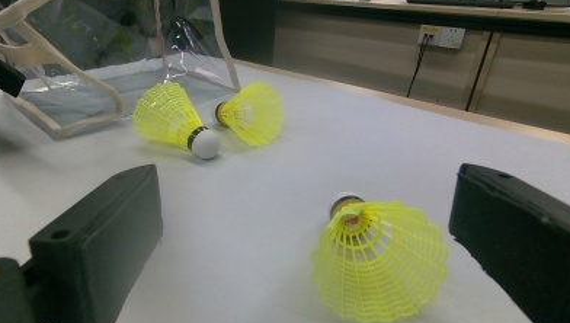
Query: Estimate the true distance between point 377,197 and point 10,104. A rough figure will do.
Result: 46 centimetres
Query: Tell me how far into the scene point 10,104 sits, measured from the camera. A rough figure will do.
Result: 39 centimetres
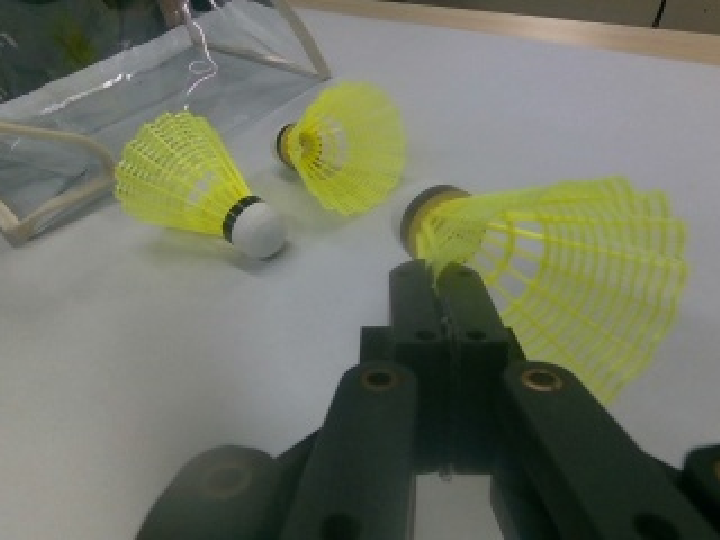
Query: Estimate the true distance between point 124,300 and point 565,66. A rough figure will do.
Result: 31 centimetres
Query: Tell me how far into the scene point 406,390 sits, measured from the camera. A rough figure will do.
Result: 7 centimetres
